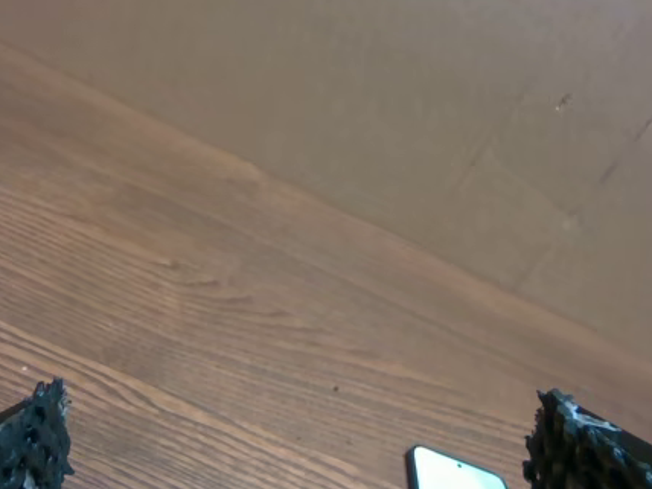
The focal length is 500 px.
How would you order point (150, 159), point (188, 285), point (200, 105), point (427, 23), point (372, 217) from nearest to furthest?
point (188, 285)
point (150, 159)
point (427, 23)
point (200, 105)
point (372, 217)

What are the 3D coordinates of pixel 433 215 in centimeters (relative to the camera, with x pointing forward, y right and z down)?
(63.4, 13.5, -3.7)

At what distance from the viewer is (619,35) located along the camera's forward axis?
1.750ft

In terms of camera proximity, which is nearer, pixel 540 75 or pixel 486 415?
pixel 486 415

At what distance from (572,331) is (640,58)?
0.333 meters

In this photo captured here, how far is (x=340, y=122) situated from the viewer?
589 mm

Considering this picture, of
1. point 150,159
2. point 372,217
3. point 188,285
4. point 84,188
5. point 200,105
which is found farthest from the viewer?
point 372,217

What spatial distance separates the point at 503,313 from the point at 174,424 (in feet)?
1.443

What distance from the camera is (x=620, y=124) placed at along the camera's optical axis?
57.3cm

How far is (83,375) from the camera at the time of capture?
0.271 m

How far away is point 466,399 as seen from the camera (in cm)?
42.3

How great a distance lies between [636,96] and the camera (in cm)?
55.9

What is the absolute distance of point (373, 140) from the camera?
1.956 ft

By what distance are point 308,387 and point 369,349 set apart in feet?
0.282

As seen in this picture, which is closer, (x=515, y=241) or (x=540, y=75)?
(x=540, y=75)

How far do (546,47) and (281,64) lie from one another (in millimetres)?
290

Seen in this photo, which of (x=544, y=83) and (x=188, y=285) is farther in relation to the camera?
(x=544, y=83)

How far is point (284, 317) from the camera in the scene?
397 millimetres

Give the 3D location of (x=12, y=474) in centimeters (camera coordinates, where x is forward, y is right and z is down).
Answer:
(7.7, -5.1, 3.7)

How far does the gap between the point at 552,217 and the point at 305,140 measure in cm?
32.1

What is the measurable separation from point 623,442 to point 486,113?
54.9 cm

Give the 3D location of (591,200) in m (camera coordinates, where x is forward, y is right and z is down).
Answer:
(0.614, 0.323, -0.054)

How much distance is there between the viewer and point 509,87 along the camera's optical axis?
22.12 inches
